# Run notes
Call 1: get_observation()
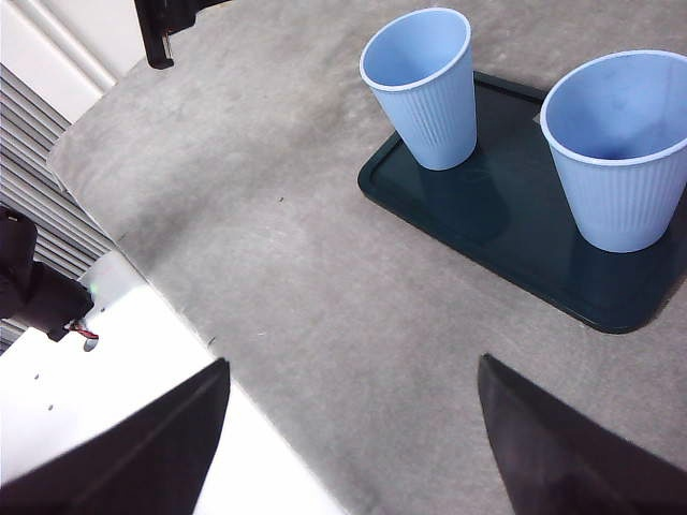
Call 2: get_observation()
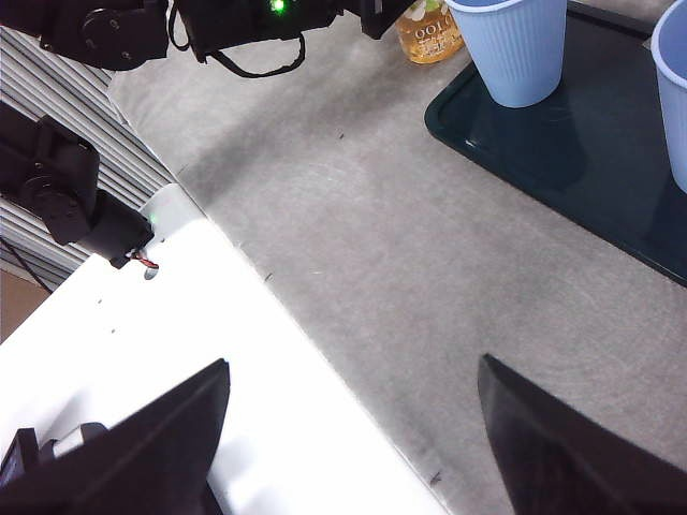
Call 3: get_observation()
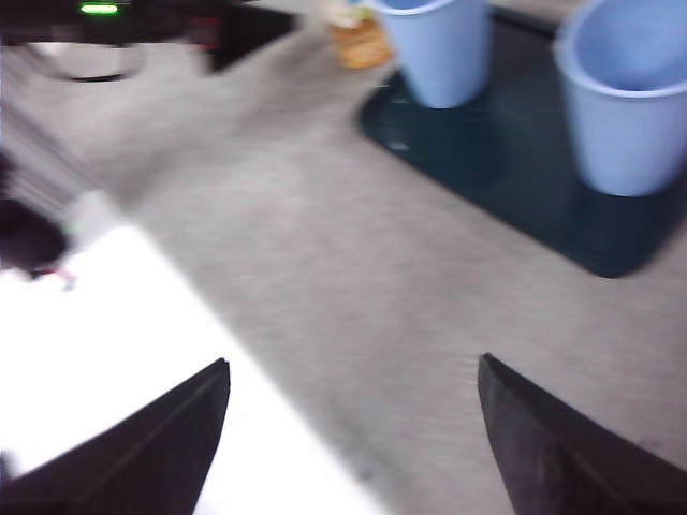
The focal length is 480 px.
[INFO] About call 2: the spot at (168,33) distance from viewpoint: 15 inches
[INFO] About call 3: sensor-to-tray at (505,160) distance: 14 inches
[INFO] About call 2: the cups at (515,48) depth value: 13 inches
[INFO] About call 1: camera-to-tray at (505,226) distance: 15 inches
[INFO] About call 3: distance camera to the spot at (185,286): 17 inches
